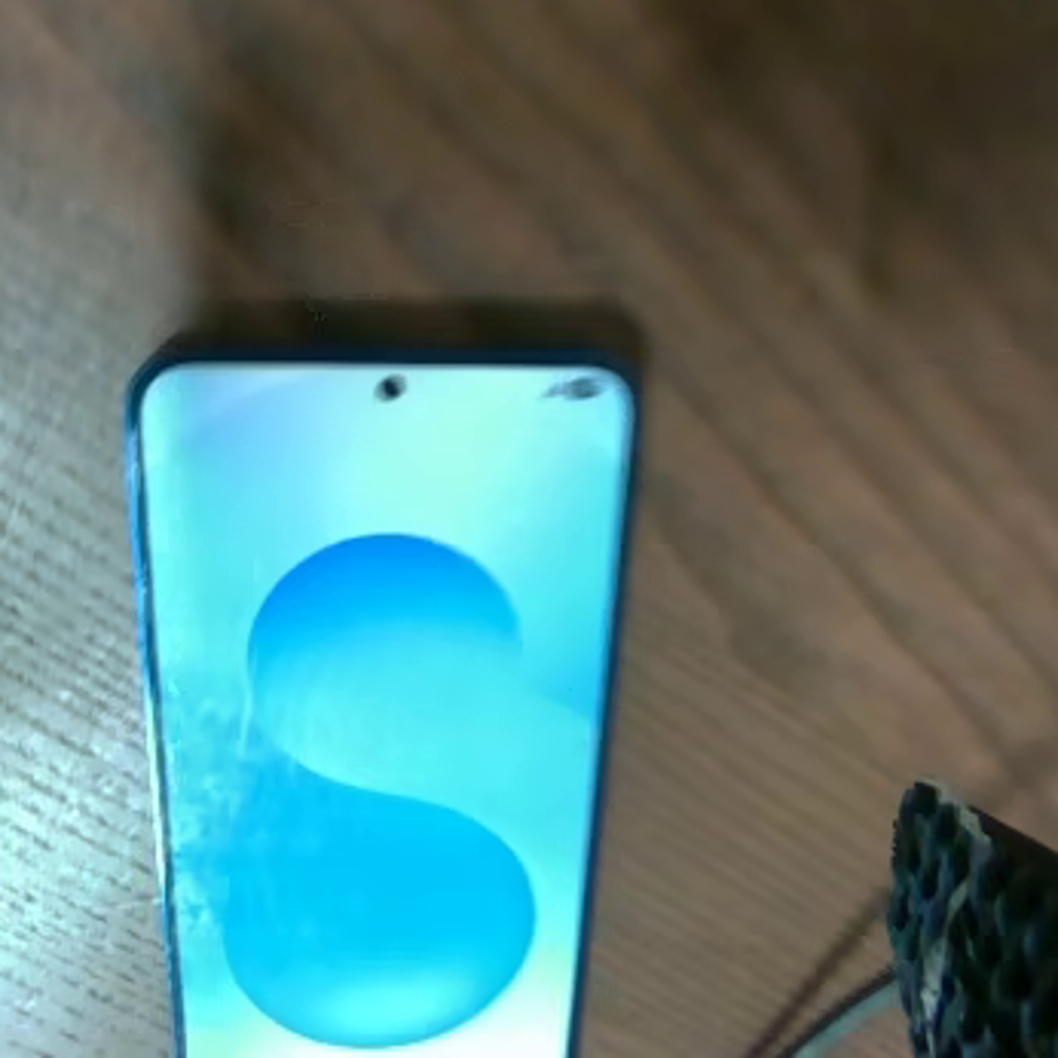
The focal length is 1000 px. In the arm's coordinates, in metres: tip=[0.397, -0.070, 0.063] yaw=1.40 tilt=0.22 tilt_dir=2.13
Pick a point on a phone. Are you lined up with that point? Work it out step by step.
Phone: pixel (380, 726)
Going straight down, the gripper lands at: (360, 605)
Error right in the image ≈ 0.003 m
Error up in the image ≈ -0.022 m
Image right, in the arm's axes = (cos(yaw), sin(yaw)) = (cos(1.40), sin(1.40)) = (0.170, 0.985)
Image up, in the arm's axes = (-sin(yaw), cos(yaw)) = (-0.985, 0.170)
Move = error right × image right + error up × image up = 0.003 × (0.170, 0.985) + (-0.022) × (-0.985, 0.170) = (0.022, -0.001) m
Target = tip + move = (0.397, -0.070) + (0.022, -0.001) = (0.419, -0.071) m
Length of the move = √(0.022² + (-0.001)²) = 0.022 m
Lined up (within 0.02 m)? 0.022 ≥ 0.02, so no
